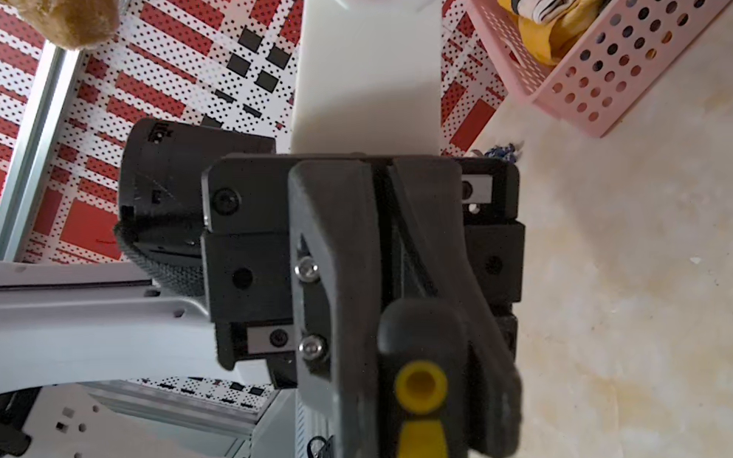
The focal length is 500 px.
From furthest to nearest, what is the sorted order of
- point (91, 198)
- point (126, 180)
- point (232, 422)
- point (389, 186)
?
point (232, 422) → point (91, 198) → point (126, 180) → point (389, 186)

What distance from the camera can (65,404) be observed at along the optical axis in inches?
15.05

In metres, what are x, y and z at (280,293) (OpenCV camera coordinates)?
(-0.026, 0.019, 0.160)

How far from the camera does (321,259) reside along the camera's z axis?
11.3cm

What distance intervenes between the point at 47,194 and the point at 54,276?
0.403 m

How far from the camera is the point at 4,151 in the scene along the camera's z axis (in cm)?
60.0

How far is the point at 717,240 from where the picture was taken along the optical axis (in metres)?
0.288

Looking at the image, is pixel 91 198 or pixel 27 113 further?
pixel 91 198

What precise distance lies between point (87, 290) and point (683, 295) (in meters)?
0.349

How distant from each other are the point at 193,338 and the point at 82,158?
43.1cm

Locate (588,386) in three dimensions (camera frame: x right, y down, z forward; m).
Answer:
(0.157, 0.103, 0.331)

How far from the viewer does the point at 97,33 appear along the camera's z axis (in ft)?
1.213

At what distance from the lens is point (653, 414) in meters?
0.285

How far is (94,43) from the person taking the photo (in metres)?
0.373

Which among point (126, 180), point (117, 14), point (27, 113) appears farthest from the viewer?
point (27, 113)

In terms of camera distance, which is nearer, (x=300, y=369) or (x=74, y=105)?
(x=300, y=369)

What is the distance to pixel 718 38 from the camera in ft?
1.115

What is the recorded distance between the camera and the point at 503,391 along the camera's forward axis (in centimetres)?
8.0

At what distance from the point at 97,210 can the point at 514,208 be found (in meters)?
0.611

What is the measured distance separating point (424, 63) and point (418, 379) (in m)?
0.098

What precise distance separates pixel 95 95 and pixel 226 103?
135 mm

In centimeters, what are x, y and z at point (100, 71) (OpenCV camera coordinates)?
(-27.7, -15.5, 56.2)

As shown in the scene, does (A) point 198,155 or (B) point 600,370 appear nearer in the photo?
(A) point 198,155
